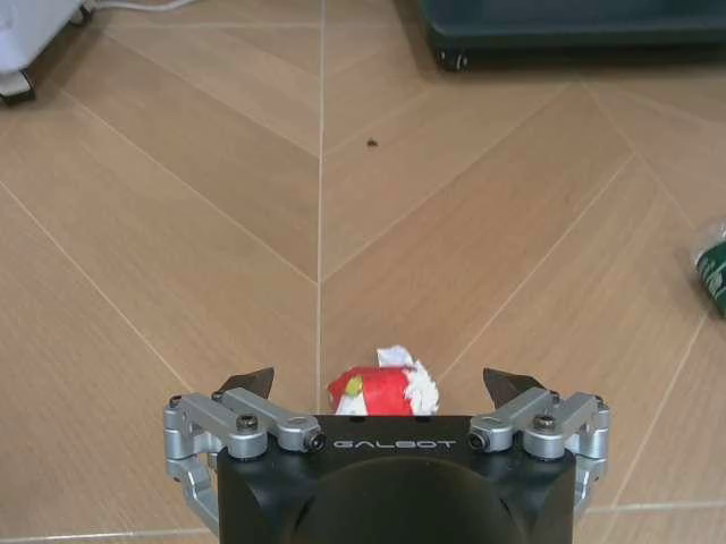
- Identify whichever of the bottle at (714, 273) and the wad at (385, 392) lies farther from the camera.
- The bottle.
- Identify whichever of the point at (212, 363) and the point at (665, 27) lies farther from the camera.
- The point at (665, 27).
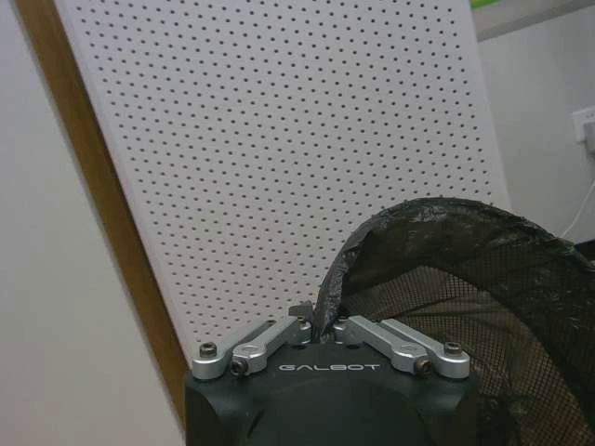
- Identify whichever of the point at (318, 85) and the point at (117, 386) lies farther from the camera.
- The point at (117, 386).
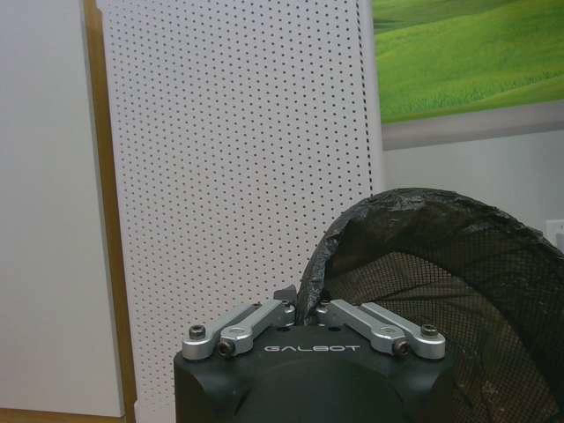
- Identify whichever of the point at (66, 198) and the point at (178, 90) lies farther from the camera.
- The point at (66, 198).
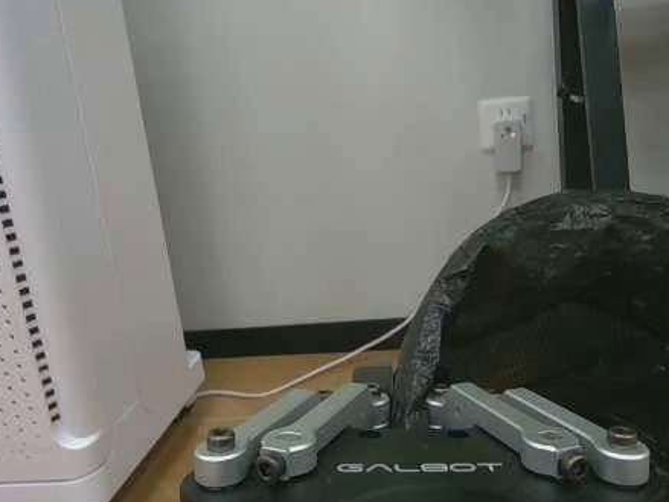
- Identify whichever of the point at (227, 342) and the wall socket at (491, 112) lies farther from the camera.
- The point at (227, 342).
